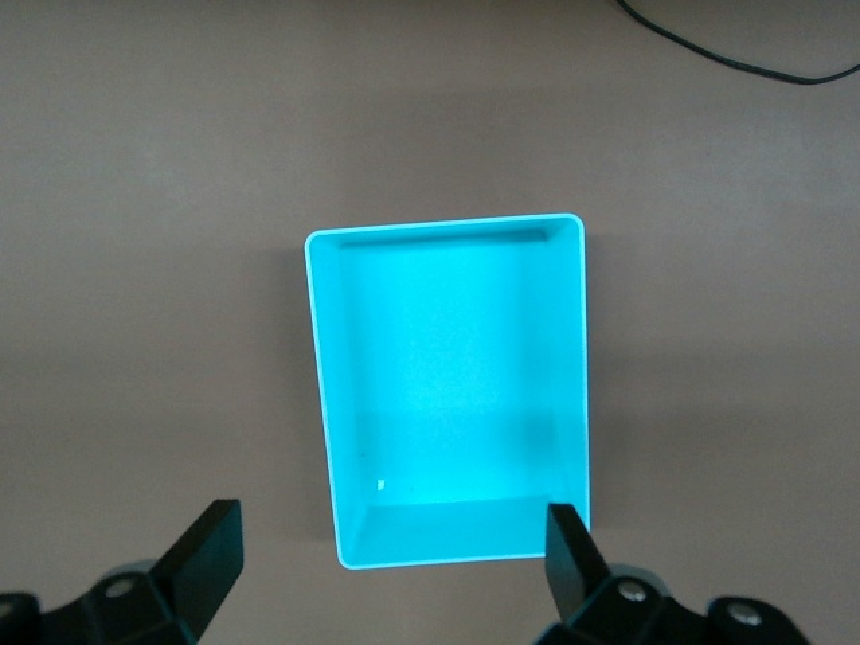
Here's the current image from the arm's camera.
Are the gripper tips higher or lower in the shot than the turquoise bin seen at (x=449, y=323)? Lower.
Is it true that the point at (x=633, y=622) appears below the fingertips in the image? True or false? True.
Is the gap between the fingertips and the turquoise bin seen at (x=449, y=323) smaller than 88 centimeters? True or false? True.
